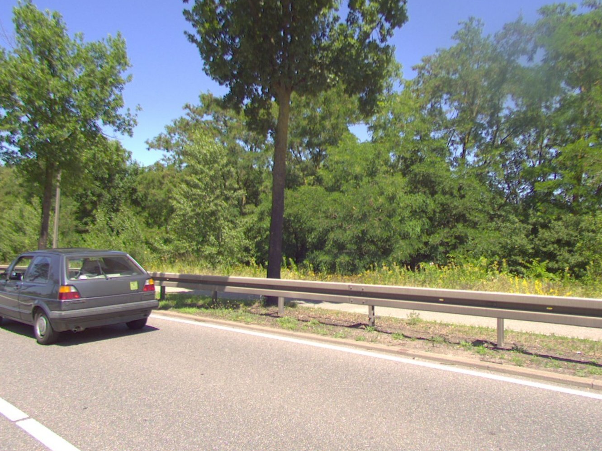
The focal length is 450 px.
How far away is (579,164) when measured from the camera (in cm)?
1683

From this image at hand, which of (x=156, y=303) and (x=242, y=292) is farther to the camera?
(x=242, y=292)

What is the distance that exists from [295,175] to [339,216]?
28.4 feet

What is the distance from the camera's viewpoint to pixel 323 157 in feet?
80.3

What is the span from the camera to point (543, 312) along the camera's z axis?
5010 mm

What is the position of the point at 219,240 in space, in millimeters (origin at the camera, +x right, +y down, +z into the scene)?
(-4287, 750, 23858)

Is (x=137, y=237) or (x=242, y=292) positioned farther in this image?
(x=137, y=237)

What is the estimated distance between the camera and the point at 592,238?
13251 millimetres

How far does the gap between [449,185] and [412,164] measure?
85.8 inches

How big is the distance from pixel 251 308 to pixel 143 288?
360cm

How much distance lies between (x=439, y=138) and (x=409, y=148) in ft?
7.15

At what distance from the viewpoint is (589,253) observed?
1326 centimetres

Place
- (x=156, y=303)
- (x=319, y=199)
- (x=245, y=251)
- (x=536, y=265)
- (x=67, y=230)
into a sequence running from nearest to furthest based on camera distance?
1. (x=156, y=303)
2. (x=536, y=265)
3. (x=319, y=199)
4. (x=245, y=251)
5. (x=67, y=230)

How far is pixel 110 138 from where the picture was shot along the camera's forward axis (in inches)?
687

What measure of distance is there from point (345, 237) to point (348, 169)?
4.48 m

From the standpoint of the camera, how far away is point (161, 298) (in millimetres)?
6233

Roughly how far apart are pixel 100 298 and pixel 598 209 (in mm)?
17027

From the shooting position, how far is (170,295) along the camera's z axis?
20.9 feet

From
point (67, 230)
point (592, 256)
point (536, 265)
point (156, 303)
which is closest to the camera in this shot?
point (156, 303)

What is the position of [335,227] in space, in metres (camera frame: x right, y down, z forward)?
(1.38, 0.11, 17.93)

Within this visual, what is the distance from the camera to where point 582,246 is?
13.7 meters

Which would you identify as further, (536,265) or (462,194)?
(462,194)

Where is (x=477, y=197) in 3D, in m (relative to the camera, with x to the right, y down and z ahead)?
(7.14, -1.08, 18.01)
